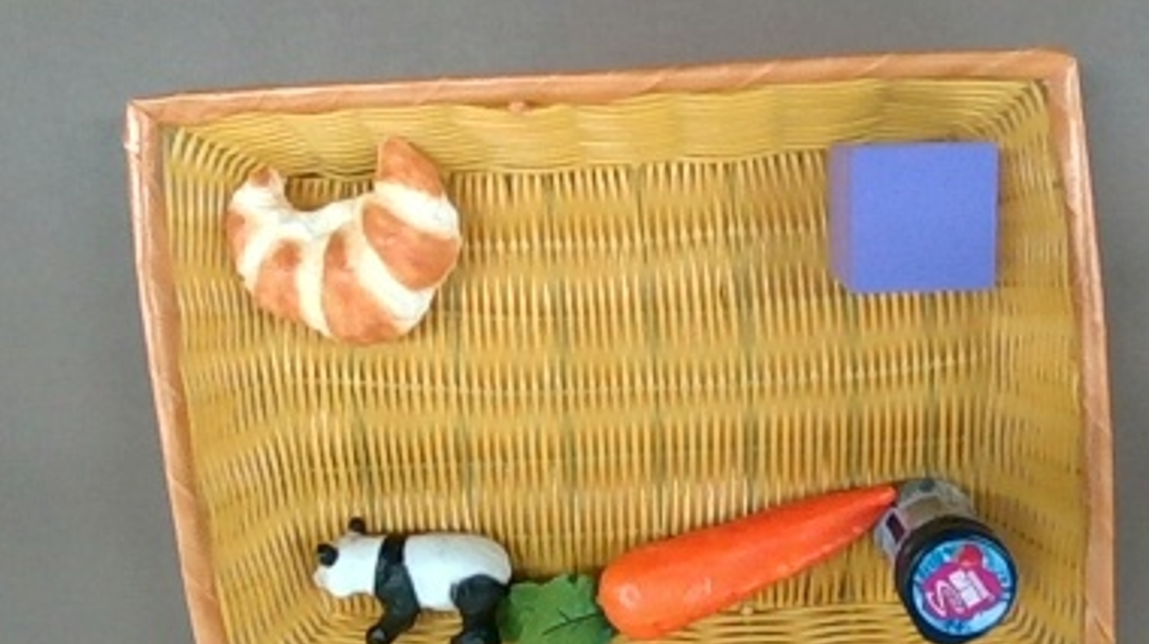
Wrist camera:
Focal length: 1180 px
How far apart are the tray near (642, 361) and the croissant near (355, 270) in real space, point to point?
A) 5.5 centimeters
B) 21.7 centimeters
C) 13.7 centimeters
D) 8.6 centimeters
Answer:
C) 13.7 centimeters
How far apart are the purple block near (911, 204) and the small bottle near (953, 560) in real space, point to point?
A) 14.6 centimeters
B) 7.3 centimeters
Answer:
A) 14.6 centimeters
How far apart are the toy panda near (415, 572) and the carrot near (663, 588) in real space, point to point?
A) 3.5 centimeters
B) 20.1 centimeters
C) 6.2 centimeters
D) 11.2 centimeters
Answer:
D) 11.2 centimeters
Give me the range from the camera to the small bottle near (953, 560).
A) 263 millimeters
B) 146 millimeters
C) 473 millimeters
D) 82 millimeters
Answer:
C) 473 millimeters
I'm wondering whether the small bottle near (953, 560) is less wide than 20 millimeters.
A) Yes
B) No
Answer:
B) No
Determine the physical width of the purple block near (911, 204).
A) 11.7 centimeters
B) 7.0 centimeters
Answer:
B) 7.0 centimeters
